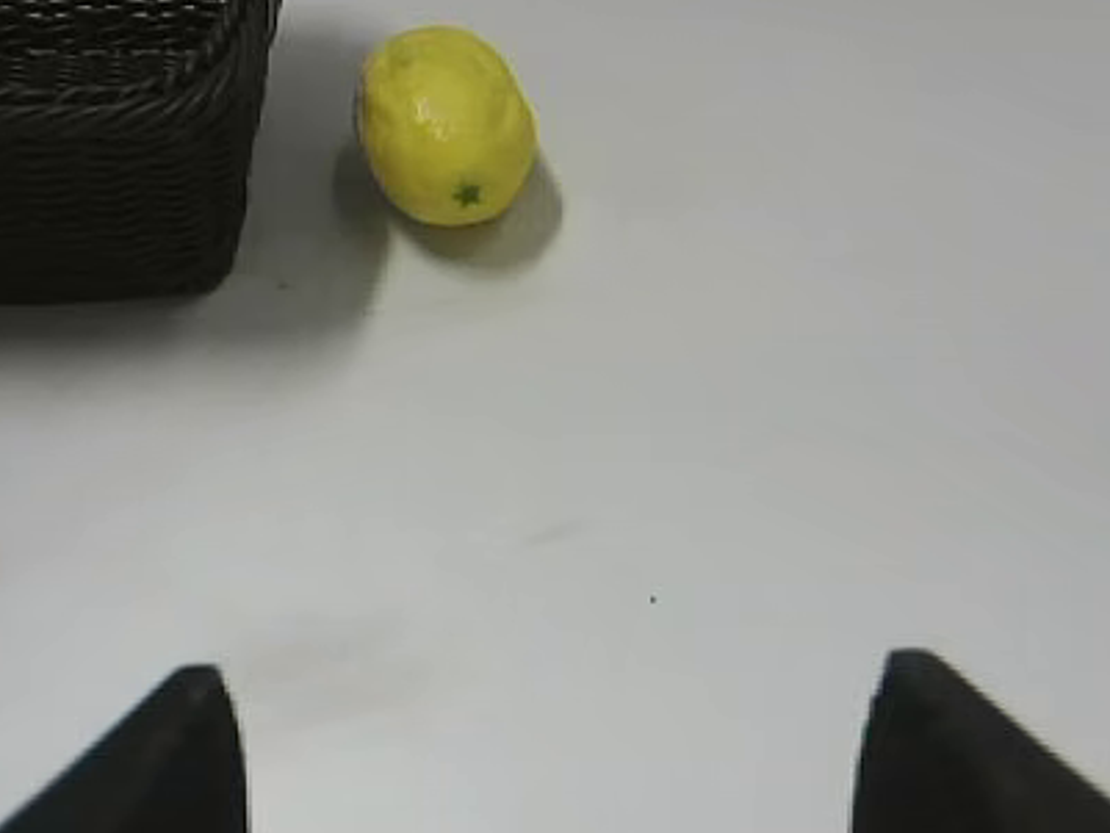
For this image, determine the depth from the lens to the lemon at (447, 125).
~47.3cm
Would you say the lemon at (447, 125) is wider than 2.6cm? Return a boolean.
true
